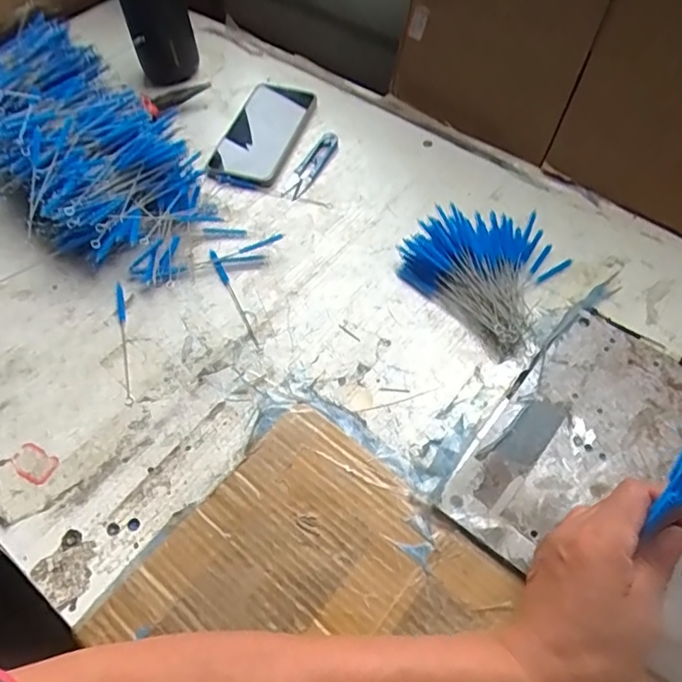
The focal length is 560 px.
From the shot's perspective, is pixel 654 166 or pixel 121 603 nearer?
pixel 121 603

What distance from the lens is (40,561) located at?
15.57 inches

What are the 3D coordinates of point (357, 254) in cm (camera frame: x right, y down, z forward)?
(1.6, -8.5, 55.2)

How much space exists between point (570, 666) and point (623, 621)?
3.6 centimetres

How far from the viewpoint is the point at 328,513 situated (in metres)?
0.406

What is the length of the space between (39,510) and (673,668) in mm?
440

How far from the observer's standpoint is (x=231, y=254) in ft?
1.791

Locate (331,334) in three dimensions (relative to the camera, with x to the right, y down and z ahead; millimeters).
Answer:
(-8, -6, 499)

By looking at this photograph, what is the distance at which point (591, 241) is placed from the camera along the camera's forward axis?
21.71 inches

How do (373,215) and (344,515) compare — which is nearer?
(344,515)

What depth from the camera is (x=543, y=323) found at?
19.77 inches

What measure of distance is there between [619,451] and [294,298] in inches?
11.69

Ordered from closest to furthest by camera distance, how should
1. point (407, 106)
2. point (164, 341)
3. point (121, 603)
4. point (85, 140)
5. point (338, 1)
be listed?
point (121, 603)
point (164, 341)
point (85, 140)
point (407, 106)
point (338, 1)

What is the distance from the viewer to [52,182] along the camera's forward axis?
0.526m

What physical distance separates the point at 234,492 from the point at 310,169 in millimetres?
367

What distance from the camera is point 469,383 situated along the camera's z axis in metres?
0.469

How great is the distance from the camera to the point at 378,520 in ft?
1.319

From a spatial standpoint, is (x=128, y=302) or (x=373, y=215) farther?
(x=373, y=215)

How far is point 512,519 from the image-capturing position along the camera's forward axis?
1.301 feet

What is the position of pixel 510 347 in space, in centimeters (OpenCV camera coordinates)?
(14.6, 0.6, 48.2)

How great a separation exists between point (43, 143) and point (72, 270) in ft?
0.424

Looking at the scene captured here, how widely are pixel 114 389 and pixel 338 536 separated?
0.224 metres

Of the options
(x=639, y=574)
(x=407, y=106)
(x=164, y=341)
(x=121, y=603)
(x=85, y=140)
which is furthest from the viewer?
(x=407, y=106)
